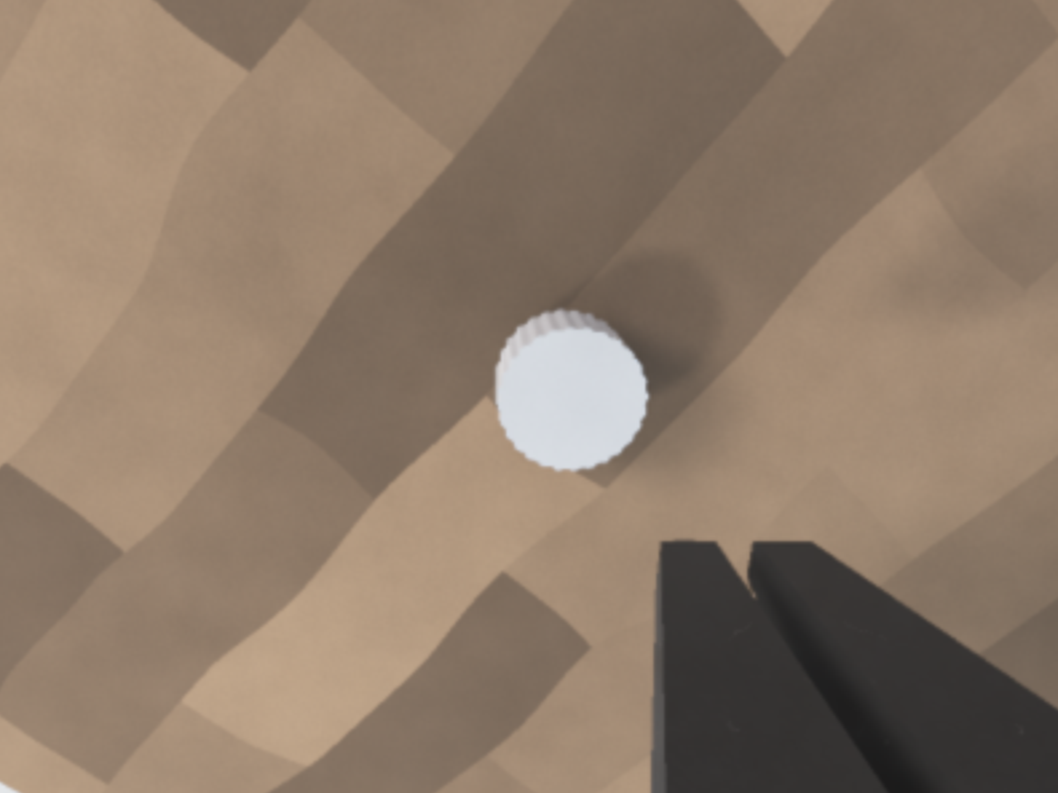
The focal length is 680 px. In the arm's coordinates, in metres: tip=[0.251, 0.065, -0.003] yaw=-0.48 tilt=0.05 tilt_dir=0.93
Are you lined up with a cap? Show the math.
Cap: pixel (569, 389)
Where the gripper would land: (658, 444)
Error right in the picture ~ -0.021 m
Error up in the picture ~ 0.017 m
Picture right, in the arm's axes = (cos(yaw), sin(yaw)) = (cos(-0.48), sin(-0.48)) = (0.887, -0.462)
Picture up, in the arm's axes = (-sin(yaw), cos(yaw)) = (0.462, 0.887)
Move = error right * picture right + error up * picture up = -0.021 * (0.887, -0.462) + 0.017 * (0.462, 0.887) = (-0.011, 0.025) m
New position = tip + move = (0.251, 0.065) + (-0.011, 0.025) = (0.240, 0.090) m
Length of the move = sqrt((-0.011)**2 + 0.025**2) = 0.027 m
Lined up (within 0.02 m)? 0.027 >= 0.02, so no
